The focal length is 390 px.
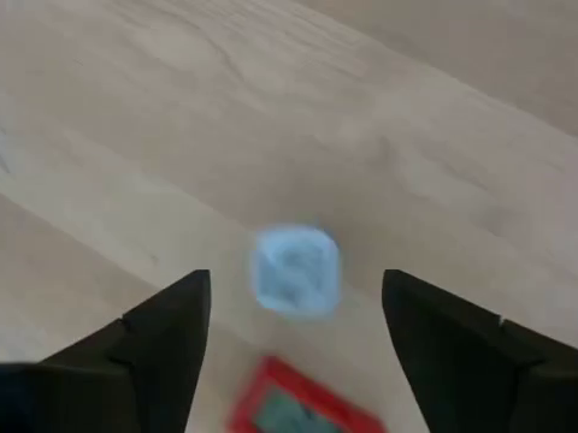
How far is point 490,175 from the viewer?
0.534ft

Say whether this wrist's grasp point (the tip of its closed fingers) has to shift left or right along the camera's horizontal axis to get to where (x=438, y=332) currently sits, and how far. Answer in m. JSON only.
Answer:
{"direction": "right", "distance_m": 0.028}

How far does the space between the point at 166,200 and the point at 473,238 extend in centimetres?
13.2

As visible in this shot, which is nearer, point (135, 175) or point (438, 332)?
point (438, 332)

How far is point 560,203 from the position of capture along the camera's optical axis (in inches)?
6.35

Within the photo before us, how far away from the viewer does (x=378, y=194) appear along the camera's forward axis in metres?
0.17

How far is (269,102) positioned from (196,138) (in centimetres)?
3.6

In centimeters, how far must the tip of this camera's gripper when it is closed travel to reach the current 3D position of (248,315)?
7.4

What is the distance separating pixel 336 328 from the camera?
173 millimetres

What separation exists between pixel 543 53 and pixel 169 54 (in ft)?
0.50

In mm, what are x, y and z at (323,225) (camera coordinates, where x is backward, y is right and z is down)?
(-170, 14, 4)

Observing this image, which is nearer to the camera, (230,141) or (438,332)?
(438,332)

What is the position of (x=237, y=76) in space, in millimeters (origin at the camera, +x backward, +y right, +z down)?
(-169, -22, -61)

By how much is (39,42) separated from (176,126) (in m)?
0.08

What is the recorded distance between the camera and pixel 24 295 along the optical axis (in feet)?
0.61

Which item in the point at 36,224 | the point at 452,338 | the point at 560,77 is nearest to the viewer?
the point at 452,338

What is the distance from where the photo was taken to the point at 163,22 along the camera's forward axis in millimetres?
170

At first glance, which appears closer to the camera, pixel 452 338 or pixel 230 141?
pixel 452 338

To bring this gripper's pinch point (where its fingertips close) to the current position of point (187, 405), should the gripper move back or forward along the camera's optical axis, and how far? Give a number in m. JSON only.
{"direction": "back", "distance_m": 0.026}

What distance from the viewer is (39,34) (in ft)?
0.57

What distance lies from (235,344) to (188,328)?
4.04 inches

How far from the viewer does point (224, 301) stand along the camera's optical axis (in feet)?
0.58

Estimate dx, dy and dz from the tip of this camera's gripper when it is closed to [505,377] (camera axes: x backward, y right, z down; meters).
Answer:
(0.047, 0.032, 0.005)

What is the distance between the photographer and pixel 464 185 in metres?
0.16

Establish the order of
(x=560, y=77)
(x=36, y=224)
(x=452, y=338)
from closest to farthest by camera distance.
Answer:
(x=452, y=338) < (x=560, y=77) < (x=36, y=224)

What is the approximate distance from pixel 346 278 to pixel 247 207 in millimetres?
53

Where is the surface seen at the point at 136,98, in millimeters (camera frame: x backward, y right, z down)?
(-173, -69, -54)
